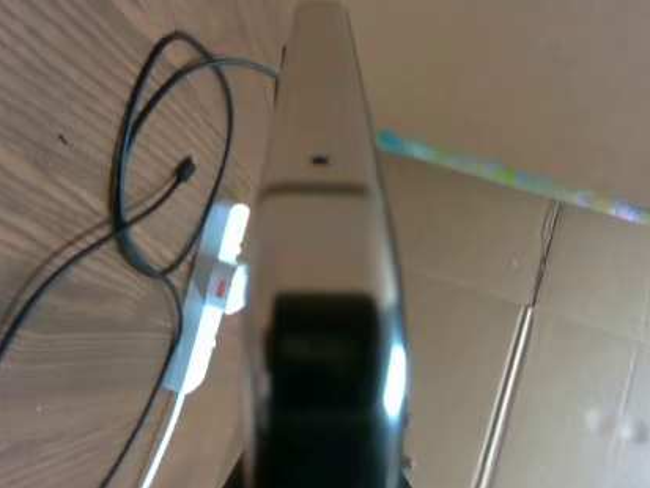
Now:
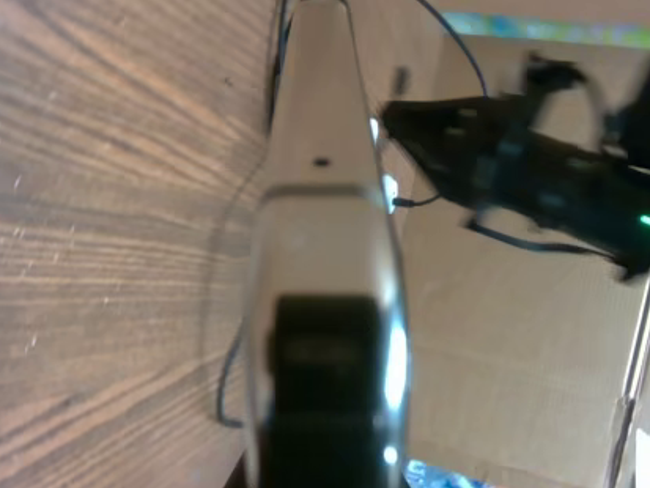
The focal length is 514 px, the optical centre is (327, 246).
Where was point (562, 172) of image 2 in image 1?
moved
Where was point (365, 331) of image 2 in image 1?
on the gripper
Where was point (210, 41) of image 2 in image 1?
[44, 92]
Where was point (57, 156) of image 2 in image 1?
out of view
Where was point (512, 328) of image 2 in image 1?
hidden
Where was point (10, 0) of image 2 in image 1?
out of view
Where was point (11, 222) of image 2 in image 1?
out of view
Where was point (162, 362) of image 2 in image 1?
out of view
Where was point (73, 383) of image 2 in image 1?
out of view
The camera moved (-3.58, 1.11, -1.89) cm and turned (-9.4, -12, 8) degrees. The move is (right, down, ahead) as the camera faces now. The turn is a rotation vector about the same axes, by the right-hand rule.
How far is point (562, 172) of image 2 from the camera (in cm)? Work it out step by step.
Match in image 1: it moved, so can't triangulate
Depth by eye ≈ 32.3 cm
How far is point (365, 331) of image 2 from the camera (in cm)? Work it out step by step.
Match in image 1: it moves with the camera, so can't triangulate
Depth by eye ≈ 5.2 cm
